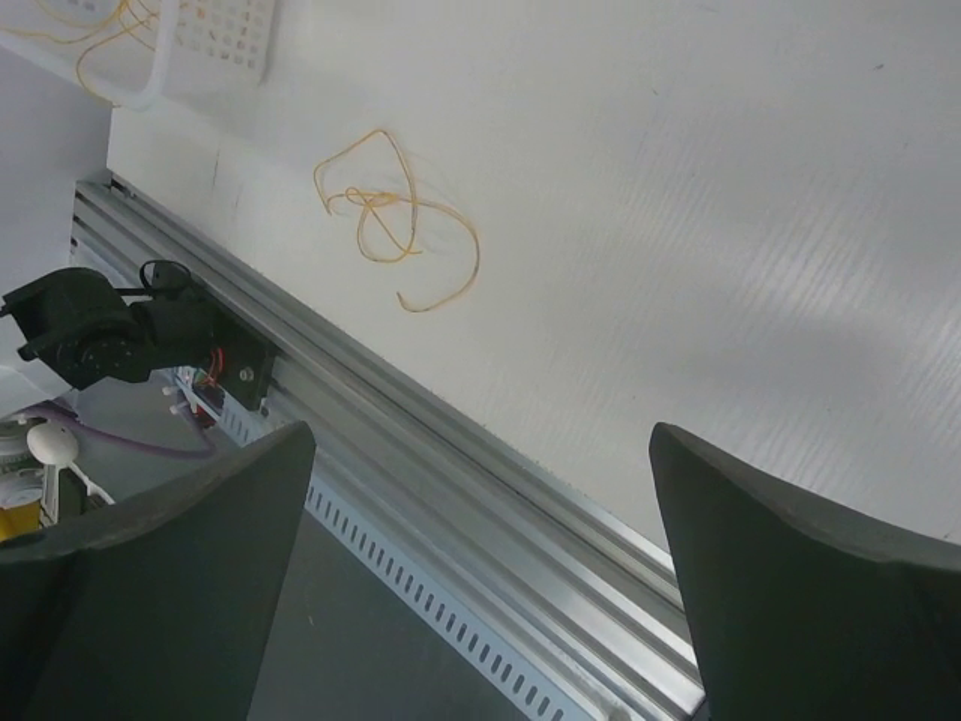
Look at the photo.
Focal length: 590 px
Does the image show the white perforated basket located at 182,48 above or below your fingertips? above
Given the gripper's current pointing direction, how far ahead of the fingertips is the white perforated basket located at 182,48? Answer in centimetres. 33.1 centimeters
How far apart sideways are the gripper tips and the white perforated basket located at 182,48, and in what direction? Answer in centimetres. left: 20.0 centimeters
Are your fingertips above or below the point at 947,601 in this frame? above
